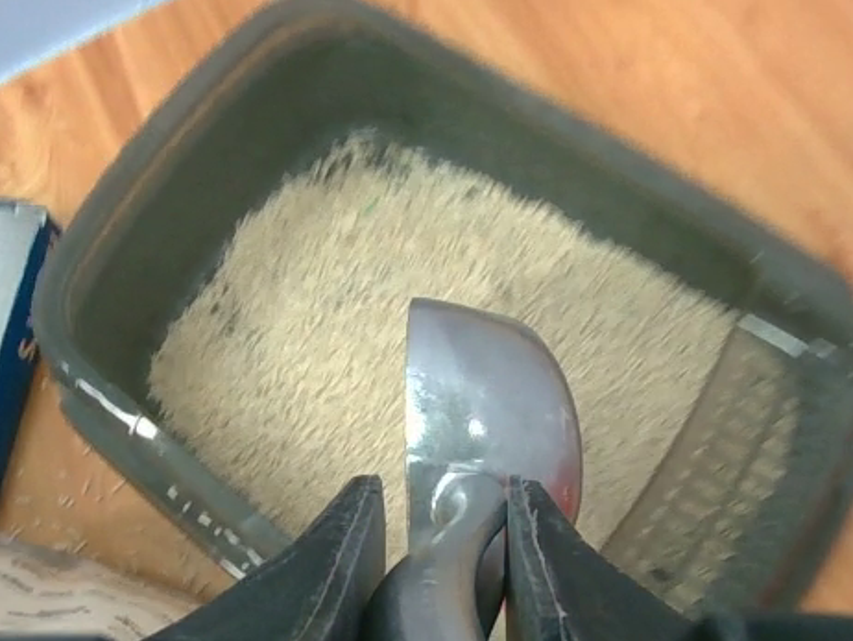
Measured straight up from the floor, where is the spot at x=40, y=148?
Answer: 0 cm
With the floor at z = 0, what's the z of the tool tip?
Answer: 25 cm
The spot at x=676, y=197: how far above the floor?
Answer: 8 cm
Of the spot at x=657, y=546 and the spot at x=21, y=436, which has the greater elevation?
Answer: the spot at x=657, y=546
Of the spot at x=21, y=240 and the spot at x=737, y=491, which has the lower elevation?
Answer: the spot at x=21, y=240
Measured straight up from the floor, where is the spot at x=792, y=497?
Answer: 7 cm
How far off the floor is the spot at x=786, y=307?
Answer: 8 cm
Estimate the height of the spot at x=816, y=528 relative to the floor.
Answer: 7 cm
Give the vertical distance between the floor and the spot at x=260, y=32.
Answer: 12 cm
